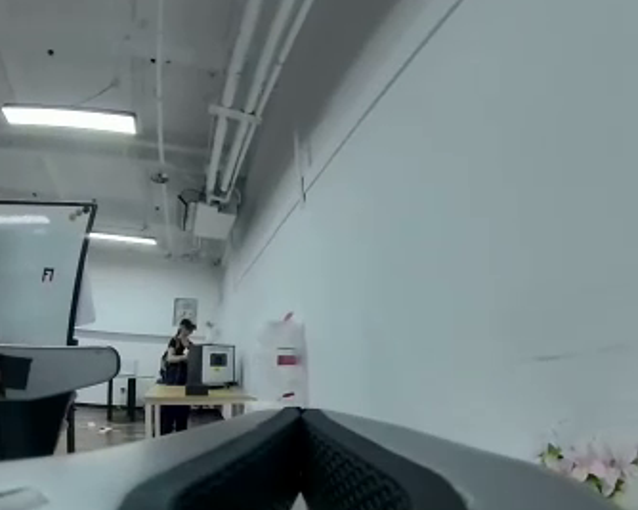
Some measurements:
Operator: Estimate the distance between the camera and the surface at x=436, y=384.
Robot: roughly 726 mm
Operator: Compute the norm of the vector from the surface at x=381, y=298 to the surface at x=442, y=121.
Robot: roughly 618 mm
Operator: Range to the surface at x=381, y=298?
Robot: roughly 1012 mm
